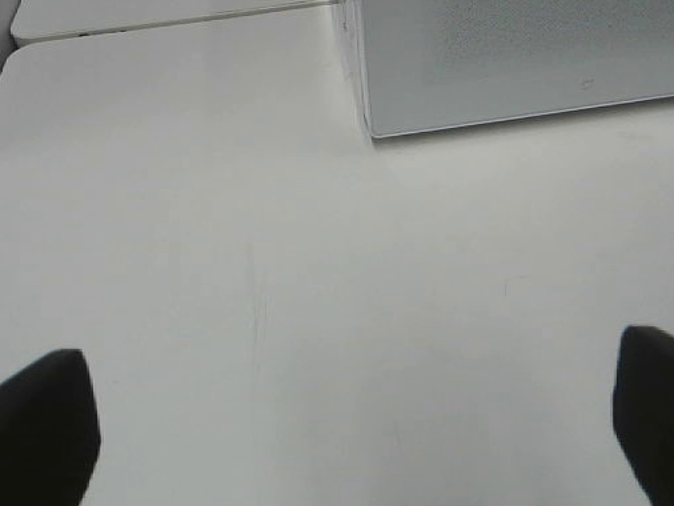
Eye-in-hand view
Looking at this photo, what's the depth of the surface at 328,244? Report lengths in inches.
~19.1 in

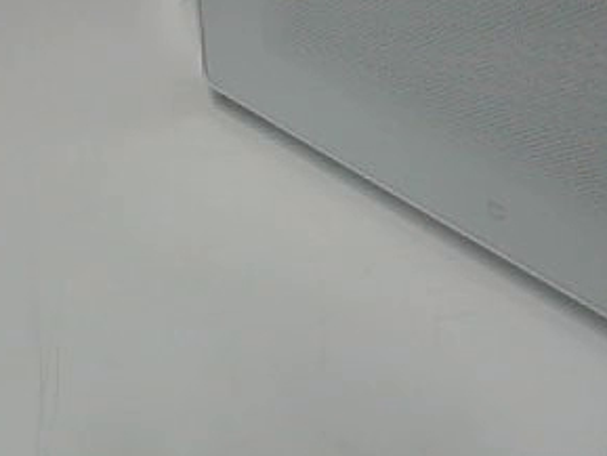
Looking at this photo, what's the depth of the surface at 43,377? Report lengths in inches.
~17.2 in

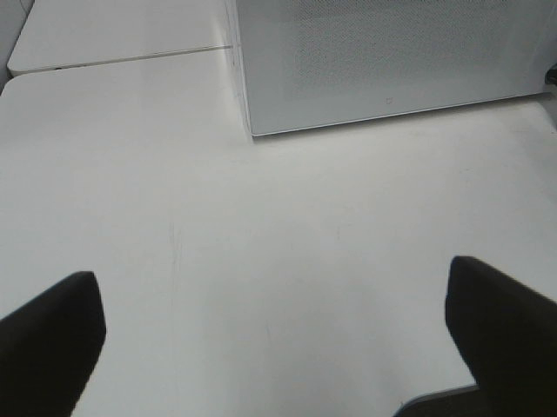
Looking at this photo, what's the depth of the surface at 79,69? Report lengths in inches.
~26.4 in

